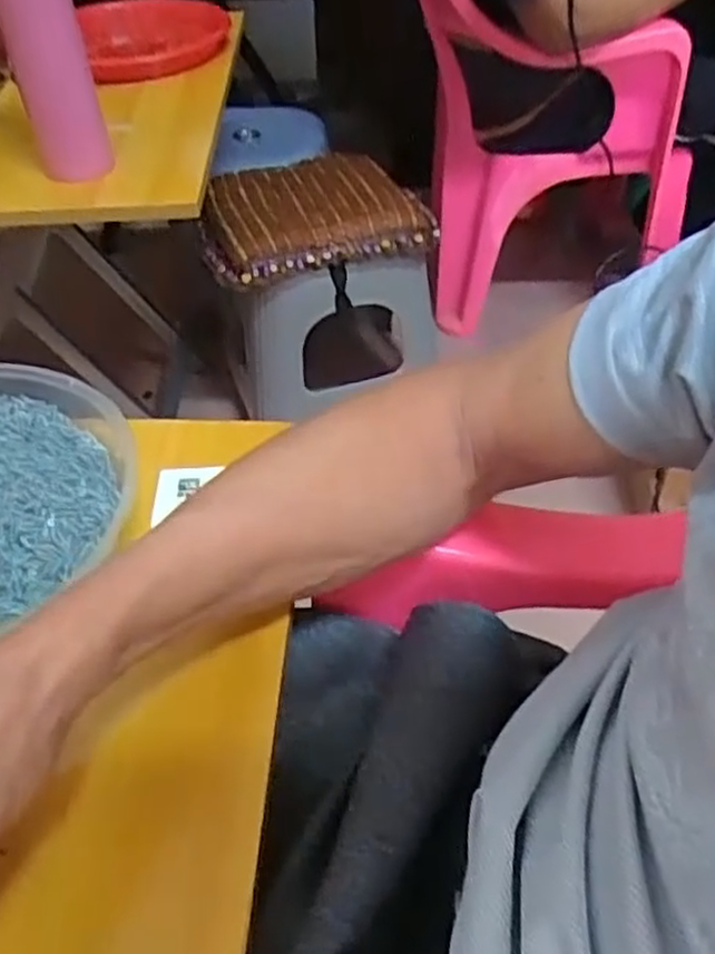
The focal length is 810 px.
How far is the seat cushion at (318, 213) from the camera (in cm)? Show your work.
Endpoints: (203, 254), (429, 209)
True size ≈ 31.4 cm
Apparent size = √((429 − 203)² + (254 − 209)²) = 230 px
Depth = focal length × true size / apparent size = 810 × 31.4 / 230 = 110.6 cm
